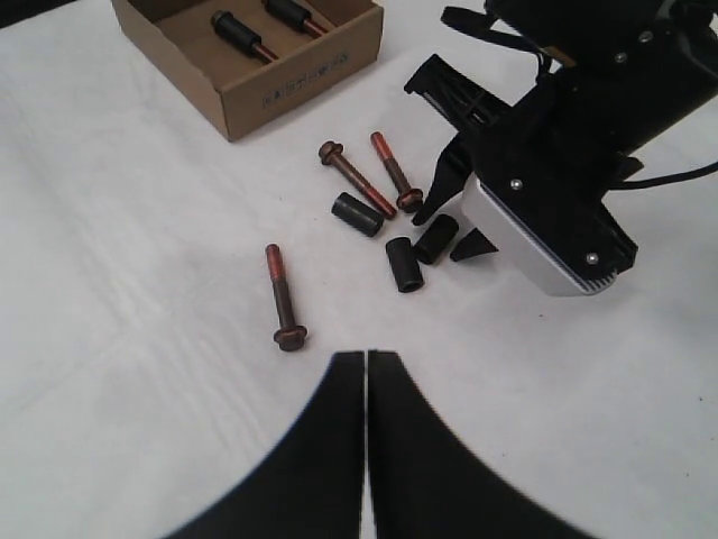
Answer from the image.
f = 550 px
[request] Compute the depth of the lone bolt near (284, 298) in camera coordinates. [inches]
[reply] 13.1
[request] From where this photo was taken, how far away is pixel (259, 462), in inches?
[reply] 11.7
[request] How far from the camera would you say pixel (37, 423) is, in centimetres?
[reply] 29.7
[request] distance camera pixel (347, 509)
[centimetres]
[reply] 6.4
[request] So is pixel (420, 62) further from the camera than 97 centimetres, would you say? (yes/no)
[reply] No
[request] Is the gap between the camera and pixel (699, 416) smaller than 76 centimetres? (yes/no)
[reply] Yes
